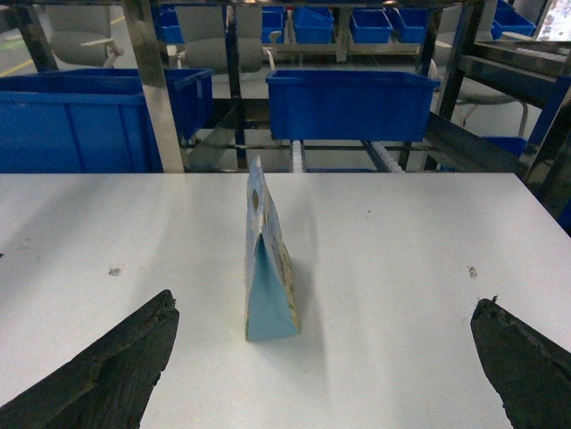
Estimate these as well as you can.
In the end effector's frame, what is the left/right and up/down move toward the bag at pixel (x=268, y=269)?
1.3 inches left / 4.9 inches down
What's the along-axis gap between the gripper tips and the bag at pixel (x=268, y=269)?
6.9 inches
